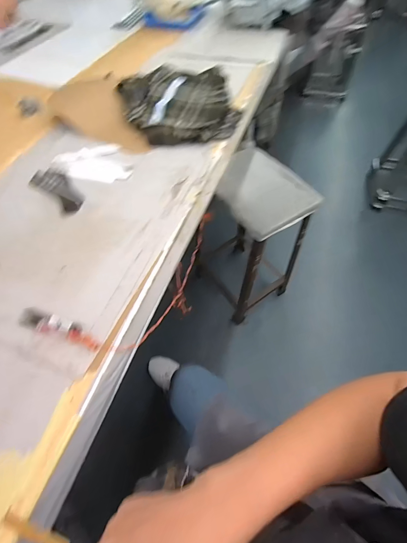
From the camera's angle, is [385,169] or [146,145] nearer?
[146,145]

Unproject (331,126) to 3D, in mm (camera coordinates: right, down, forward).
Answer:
(1008, -1135, 2324)

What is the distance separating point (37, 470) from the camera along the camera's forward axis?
0.342 meters

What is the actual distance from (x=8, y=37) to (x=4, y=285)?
3.701 ft

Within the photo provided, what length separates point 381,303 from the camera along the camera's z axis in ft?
5.307

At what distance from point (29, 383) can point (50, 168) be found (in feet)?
1.550

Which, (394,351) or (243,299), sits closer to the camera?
(243,299)

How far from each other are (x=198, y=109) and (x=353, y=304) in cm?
149.3

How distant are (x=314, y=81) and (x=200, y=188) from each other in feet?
6.873

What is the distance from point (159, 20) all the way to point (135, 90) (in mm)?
598

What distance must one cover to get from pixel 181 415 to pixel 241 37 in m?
1.358

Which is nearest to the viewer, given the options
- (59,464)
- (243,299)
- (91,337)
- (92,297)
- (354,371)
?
(59,464)

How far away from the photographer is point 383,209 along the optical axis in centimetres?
152.7

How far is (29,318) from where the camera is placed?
449 mm

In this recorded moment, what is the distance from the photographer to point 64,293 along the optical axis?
18.88 inches

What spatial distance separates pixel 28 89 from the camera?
0.873 m

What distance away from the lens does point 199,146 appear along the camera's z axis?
69.8cm

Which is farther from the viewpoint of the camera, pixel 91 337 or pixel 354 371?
pixel 354 371

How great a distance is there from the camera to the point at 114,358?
419 millimetres

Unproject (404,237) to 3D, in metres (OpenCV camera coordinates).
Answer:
(0.986, -0.164, 1.448)

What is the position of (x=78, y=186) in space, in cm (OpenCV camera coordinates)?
(-26.5, -18.0, 62.6)

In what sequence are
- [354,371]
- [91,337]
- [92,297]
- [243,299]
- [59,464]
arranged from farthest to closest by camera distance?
[354,371] → [243,299] → [92,297] → [91,337] → [59,464]

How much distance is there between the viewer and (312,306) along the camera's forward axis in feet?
6.377
